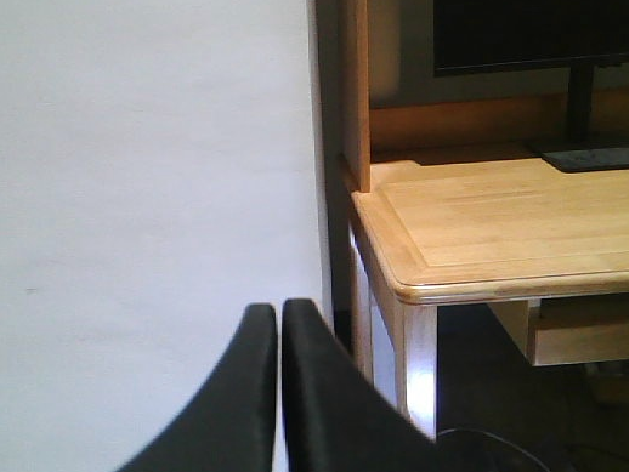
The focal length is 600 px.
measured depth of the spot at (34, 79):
79.5 centimeters
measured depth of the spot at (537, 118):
109.0 centimeters
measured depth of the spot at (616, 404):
154.7 centimeters
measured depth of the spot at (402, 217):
79.9 centimeters
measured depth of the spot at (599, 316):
67.2 centimeters
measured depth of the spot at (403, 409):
72.0 centimeters
